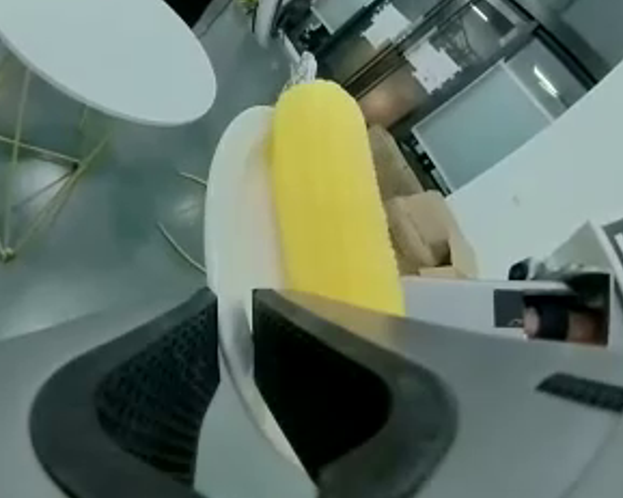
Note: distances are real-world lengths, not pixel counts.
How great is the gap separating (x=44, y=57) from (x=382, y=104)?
4008 millimetres

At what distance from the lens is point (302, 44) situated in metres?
4.169

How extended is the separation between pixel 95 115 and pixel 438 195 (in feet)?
8.882

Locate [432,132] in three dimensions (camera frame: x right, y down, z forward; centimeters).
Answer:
(140.9, -122.7, 355.9)

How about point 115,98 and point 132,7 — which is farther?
point 132,7

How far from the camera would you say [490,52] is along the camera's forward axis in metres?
3.132

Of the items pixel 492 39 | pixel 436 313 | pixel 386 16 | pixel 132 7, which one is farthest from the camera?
pixel 386 16

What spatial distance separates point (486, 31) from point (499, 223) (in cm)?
216.0

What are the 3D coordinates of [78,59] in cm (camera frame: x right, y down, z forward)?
(-31.7, -24.5, 31.7)

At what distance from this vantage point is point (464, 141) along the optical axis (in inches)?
134.27

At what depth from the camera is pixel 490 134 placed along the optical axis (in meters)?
3.280

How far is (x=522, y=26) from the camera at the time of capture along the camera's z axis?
2.912 metres

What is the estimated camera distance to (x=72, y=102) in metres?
0.935

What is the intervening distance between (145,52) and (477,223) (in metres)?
3.209

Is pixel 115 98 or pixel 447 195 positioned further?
pixel 447 195

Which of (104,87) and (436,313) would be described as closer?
(436,313)

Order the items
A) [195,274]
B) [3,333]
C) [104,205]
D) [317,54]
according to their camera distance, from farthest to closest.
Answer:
[317,54] > [195,274] > [104,205] > [3,333]

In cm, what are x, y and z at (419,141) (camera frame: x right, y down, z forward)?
(126.8, -115.6, 363.3)

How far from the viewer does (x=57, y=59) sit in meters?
0.283

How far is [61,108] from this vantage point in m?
0.888

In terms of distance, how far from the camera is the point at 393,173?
294.8 centimetres

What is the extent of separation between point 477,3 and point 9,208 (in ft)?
15.151

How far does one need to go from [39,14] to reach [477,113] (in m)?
3.921
